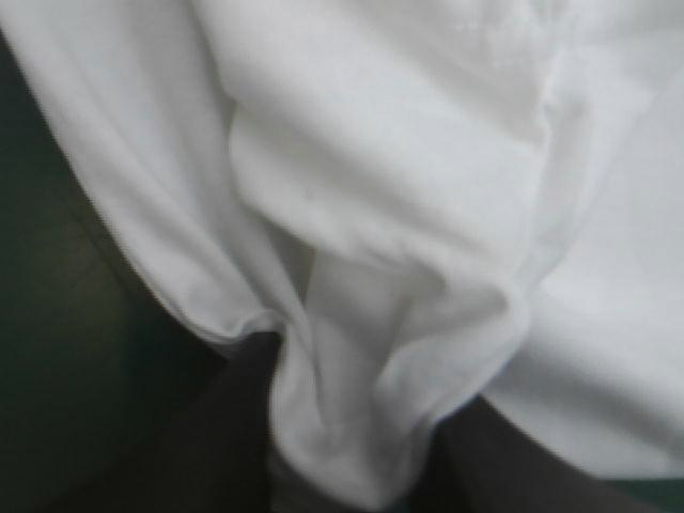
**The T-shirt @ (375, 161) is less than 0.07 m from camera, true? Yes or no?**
No.

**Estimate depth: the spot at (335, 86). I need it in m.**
Around 0.107 m.

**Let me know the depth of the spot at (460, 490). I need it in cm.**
It's 7.4 cm away.

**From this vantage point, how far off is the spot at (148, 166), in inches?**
4.4 in from the camera.

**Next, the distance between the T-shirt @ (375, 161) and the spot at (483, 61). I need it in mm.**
They're about 32 mm apart.

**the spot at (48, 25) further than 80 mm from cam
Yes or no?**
Yes.

